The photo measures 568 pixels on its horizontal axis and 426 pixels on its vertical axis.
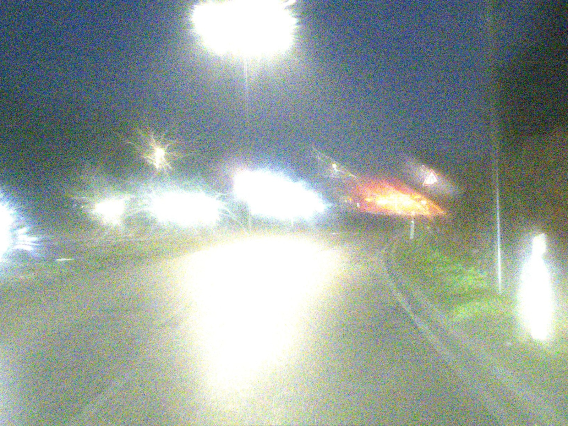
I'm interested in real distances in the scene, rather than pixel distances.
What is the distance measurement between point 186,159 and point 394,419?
4511 centimetres

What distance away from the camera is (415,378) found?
10.6 metres

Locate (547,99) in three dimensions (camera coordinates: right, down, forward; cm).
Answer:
(753, -321, 3454)

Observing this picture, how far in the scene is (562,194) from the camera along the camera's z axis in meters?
13.7

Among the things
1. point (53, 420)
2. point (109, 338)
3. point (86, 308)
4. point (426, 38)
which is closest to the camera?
point (53, 420)

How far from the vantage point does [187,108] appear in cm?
5308

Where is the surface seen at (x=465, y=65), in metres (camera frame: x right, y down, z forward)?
(7.85, -6.35, 52.40)

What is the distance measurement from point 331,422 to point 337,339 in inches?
196

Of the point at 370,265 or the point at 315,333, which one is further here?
the point at 370,265

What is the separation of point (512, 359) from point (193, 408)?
3.50 metres

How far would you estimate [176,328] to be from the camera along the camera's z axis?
47.2ft

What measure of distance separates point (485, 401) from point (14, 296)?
33.9ft

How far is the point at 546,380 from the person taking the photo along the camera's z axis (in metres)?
9.57

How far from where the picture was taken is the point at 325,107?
53186mm

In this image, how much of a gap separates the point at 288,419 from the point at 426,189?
4482 centimetres

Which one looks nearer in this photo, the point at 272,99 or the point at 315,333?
the point at 315,333

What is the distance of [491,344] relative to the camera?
39.8ft

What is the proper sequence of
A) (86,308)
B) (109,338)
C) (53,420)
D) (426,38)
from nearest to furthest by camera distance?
(53,420), (109,338), (86,308), (426,38)

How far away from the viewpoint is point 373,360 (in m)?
11.7

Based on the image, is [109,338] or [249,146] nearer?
[109,338]

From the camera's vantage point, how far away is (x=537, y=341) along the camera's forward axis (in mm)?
11521

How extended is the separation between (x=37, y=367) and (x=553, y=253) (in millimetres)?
6242

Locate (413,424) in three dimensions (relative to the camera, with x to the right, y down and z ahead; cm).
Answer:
(90, 146, 846)
